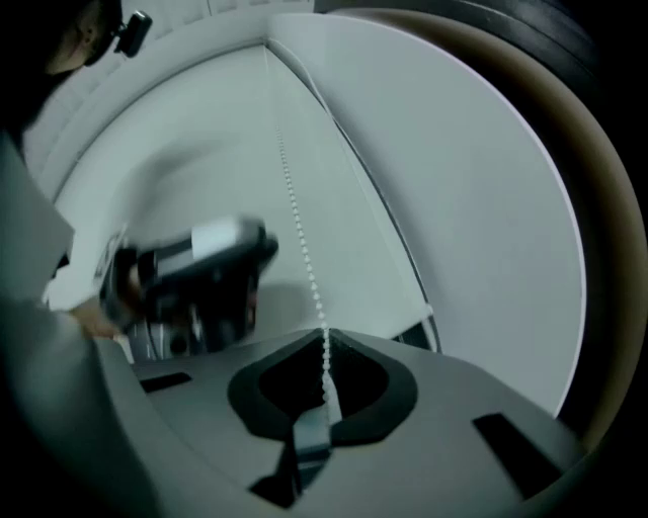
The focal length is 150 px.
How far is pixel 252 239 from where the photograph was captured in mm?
97

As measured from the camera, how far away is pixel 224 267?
0.092 metres
